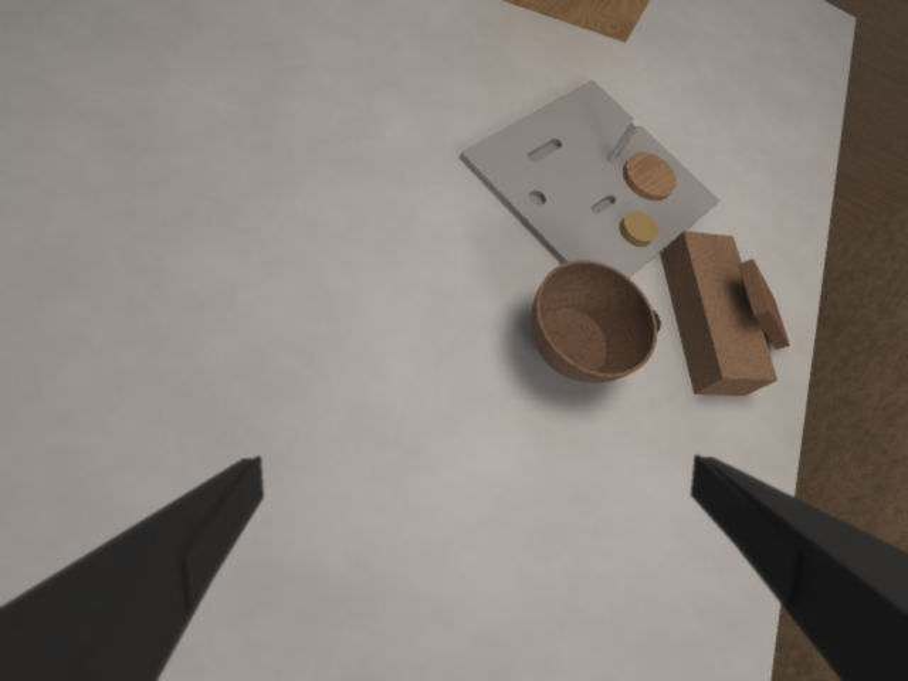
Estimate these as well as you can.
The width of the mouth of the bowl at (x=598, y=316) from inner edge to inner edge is 86 mm.
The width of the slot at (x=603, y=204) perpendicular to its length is 9 mm.
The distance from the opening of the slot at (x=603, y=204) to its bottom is 7 mm.
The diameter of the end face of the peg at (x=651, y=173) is 50 mm.
